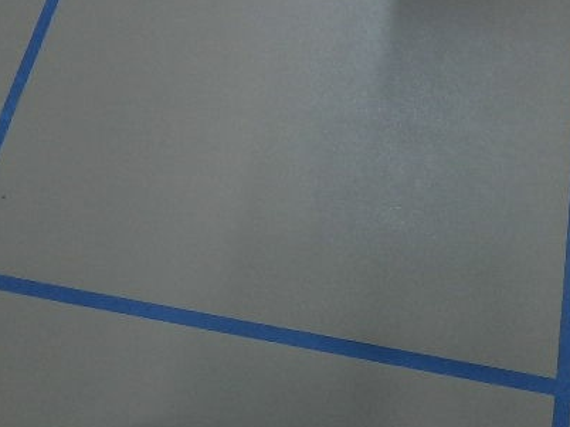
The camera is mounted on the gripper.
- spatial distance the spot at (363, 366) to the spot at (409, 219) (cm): 10.0
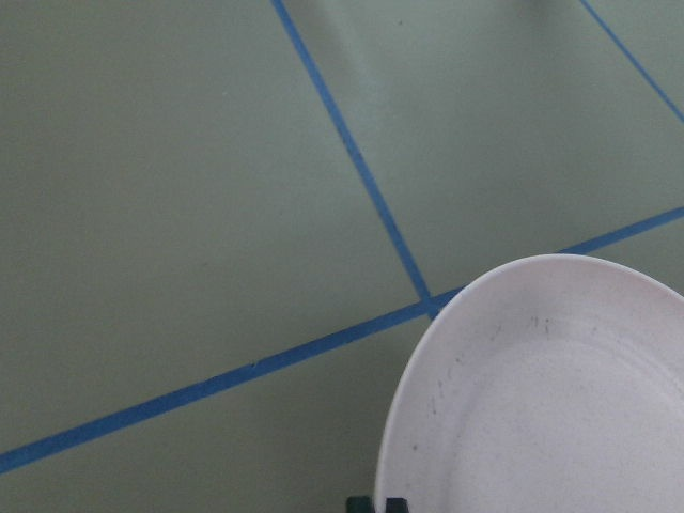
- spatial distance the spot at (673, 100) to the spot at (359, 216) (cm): 43.8
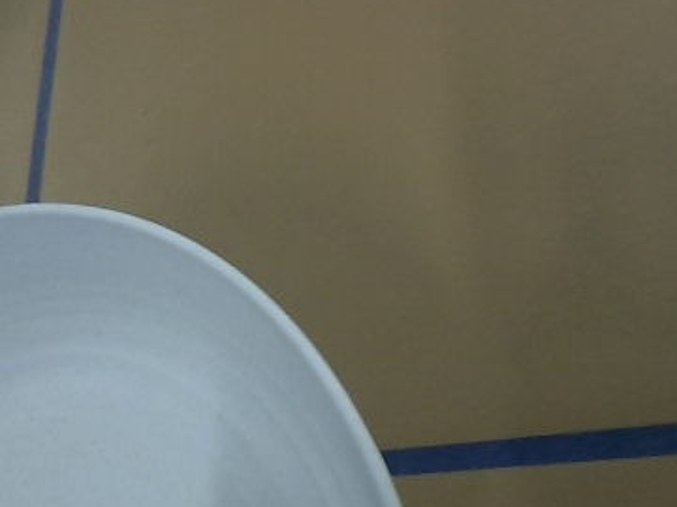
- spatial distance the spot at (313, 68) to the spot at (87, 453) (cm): 24.3
